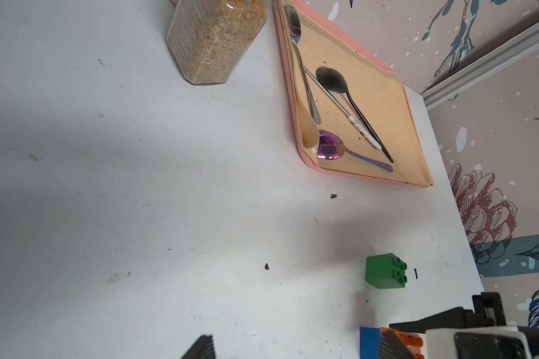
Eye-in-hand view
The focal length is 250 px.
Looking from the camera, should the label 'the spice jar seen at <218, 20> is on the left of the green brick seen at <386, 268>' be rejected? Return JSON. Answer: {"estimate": "no"}
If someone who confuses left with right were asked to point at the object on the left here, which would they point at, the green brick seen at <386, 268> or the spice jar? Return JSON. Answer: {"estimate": "the green brick"}
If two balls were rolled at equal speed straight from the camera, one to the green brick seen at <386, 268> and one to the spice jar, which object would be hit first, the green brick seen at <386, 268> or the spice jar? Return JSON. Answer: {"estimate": "the spice jar"}
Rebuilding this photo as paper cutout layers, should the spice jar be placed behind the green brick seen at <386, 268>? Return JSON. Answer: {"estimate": "no"}
